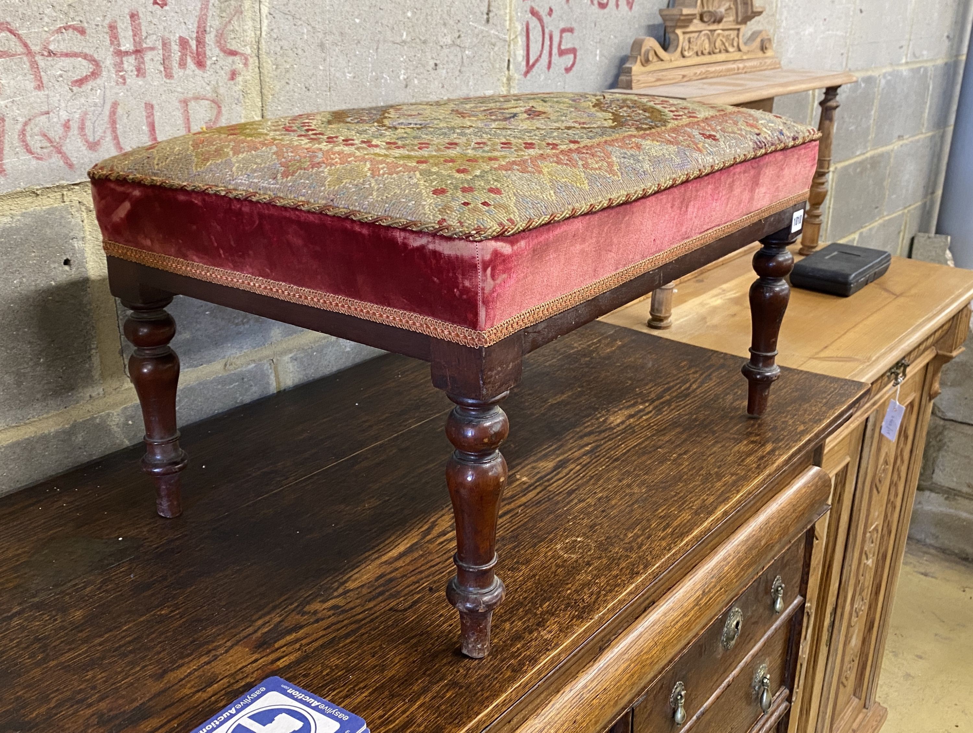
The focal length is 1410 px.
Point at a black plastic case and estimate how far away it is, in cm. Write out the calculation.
Position in the image: (840, 269)
Edge pixels: (791, 276), (891, 261)
Span in the image = √((891 − 791)² + (276 − 261)²) = 101 px
Physical span ≈ 18.9 cm
Depth = focal length × physical span ÷ span in the image = 1410 × 18.9 ÷ 101 = 263.9 cm
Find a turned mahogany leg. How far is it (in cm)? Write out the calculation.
Position in the image: (475, 515)
Edge pixels: (475, 657), (477, 400)
Span in the image = √((477 − 475)² + (657 − 400)²) = 257 px
Physical span ≈ 23.9 cm
Depth = focal length × physical span ÷ span in the image = 1410 × 23.9 ÷ 257 = 131.1 cm
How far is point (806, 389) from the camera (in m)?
1.995
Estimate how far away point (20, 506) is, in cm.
164.5
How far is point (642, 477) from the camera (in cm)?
171.1
